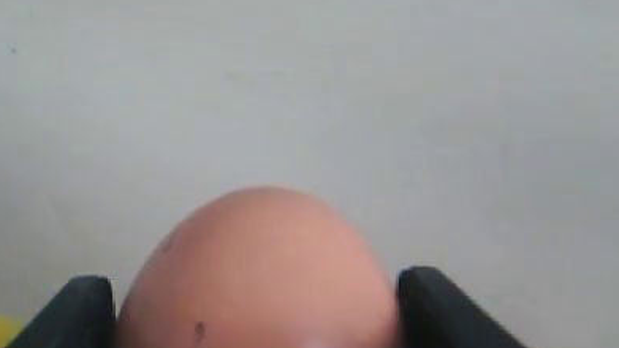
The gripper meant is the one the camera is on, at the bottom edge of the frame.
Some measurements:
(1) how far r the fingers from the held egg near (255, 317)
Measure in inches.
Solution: approximately 1.0 inches
